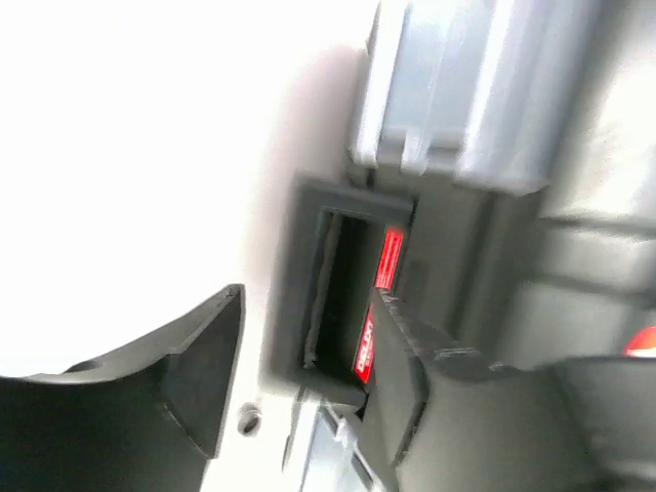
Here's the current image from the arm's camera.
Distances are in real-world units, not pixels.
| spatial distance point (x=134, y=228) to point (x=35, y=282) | 7.1 cm |
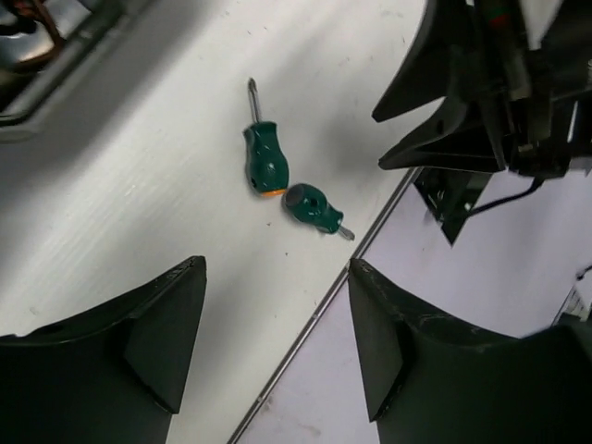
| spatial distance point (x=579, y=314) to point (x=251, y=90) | 82.7 cm |
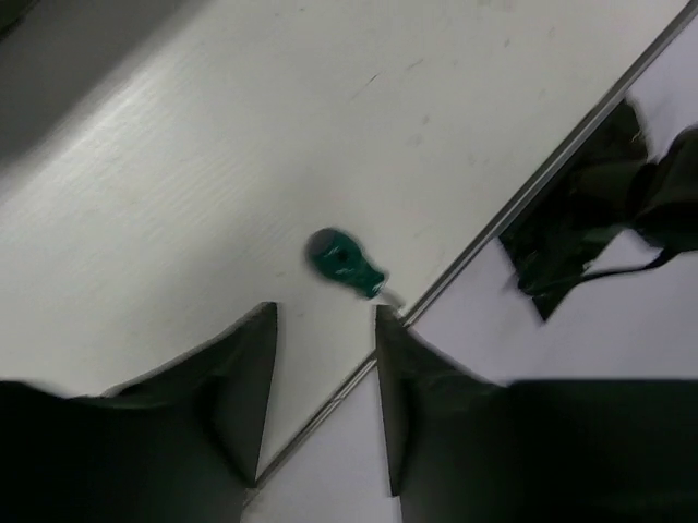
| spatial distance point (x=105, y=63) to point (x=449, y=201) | 25.1 cm |
